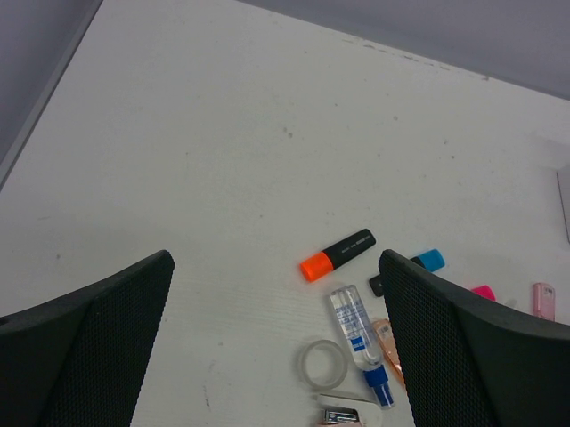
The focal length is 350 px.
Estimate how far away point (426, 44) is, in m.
0.634
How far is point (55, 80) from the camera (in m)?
0.442
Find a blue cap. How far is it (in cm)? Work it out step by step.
Pixel: (377, 377)
Edge pixels: (373, 370), (386, 407)
Size in the image = sqrt((386 - 373)**2 + (407 - 370)**2) = 39 px
True size ~ 3.9 cm
Distance = focal length * true size / size in the image = 350 * 3.9 / 39 = 35.0 cm
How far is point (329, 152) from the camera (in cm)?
49.0
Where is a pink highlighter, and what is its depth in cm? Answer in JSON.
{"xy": [543, 293], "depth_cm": 46.4}
